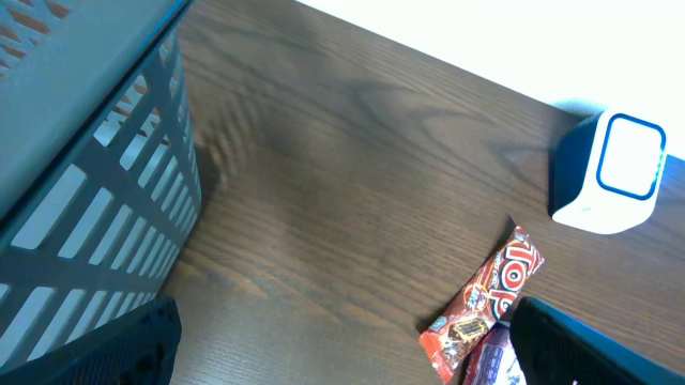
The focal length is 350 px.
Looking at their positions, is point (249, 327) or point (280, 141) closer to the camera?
point (249, 327)

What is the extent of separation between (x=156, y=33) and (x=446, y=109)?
1.238 ft

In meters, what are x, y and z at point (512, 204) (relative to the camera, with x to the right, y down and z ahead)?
(0.200, 0.013, 0.413)

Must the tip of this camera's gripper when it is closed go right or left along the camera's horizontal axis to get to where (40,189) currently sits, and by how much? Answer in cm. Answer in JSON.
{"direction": "left", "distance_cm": 7.5}

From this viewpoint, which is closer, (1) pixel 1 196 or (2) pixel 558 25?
(1) pixel 1 196

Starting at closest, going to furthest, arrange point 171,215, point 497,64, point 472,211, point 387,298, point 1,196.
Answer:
1. point 1,196
2. point 171,215
3. point 387,298
4. point 472,211
5. point 497,64

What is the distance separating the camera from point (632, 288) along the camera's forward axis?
1.374 ft

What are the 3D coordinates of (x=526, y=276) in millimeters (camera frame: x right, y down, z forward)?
(189, 86, 359)

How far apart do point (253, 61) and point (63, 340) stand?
12.72 inches

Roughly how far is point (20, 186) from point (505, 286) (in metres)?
0.373

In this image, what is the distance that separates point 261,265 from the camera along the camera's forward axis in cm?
33.1

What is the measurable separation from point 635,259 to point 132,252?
0.545 metres

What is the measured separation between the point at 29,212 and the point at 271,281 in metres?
0.255

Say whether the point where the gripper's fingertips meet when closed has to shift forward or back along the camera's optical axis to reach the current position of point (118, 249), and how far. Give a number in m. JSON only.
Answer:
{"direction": "forward", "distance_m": 0.084}

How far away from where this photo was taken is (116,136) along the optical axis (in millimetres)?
136

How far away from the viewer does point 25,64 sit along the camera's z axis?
9.0 centimetres

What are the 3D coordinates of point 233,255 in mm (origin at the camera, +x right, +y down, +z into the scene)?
(-104, 58, 328)

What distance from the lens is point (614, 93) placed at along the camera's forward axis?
42.7 cm

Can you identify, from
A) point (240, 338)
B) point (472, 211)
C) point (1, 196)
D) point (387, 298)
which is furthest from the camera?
point (472, 211)

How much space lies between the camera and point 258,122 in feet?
1.226

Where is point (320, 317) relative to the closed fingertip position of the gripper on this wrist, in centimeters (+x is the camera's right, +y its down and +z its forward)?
(-2.2, 8.3, 23.4)

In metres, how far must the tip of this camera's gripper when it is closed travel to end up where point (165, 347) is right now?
0.046

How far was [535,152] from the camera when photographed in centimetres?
44.5

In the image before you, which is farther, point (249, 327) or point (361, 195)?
point (361, 195)

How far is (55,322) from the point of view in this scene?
0.150 metres

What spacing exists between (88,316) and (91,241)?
0.056 meters

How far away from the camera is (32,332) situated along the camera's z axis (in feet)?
0.427
